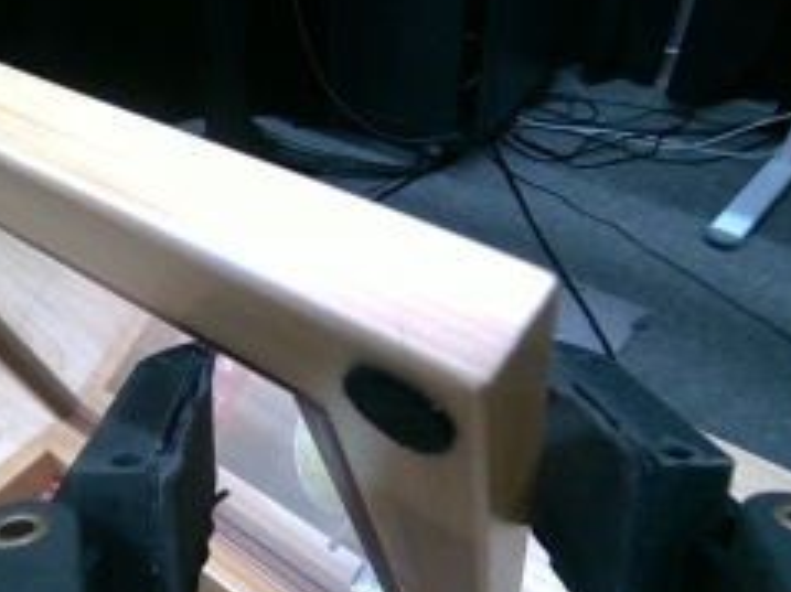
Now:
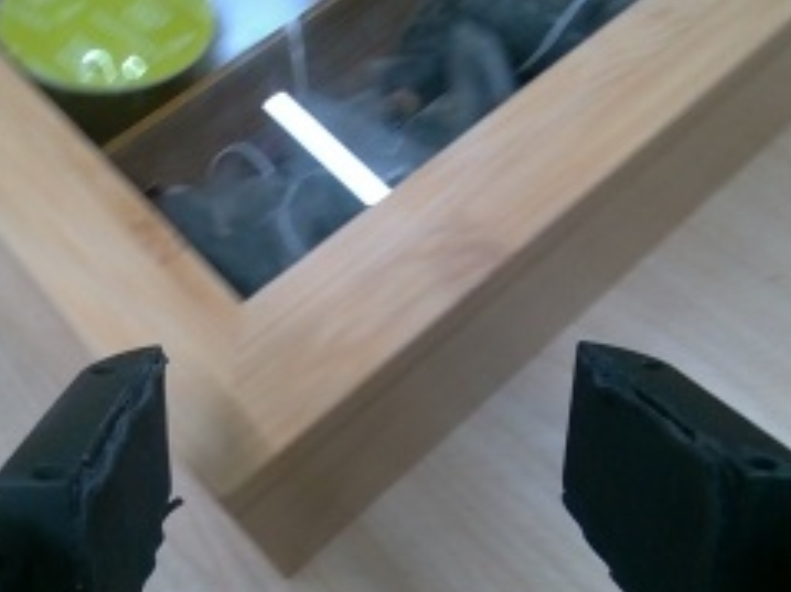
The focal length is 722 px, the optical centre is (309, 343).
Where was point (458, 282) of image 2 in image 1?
out of view
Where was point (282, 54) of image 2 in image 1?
out of view
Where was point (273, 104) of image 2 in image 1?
out of view
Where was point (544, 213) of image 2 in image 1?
out of view
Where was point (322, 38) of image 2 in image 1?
out of view
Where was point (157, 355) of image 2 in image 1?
on the gripper
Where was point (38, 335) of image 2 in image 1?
out of view
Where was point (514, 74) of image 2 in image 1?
out of view
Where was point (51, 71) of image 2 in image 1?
out of view
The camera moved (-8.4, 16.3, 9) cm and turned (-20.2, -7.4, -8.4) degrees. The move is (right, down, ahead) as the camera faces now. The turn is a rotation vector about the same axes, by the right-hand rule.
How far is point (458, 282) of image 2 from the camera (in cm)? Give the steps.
In image 1: out of view, so can't triangulate
Estimated depth ≈ 13.0 cm
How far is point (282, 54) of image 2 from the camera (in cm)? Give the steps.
In image 1: out of view, so can't triangulate
Estimated depth ≈ 16.6 cm
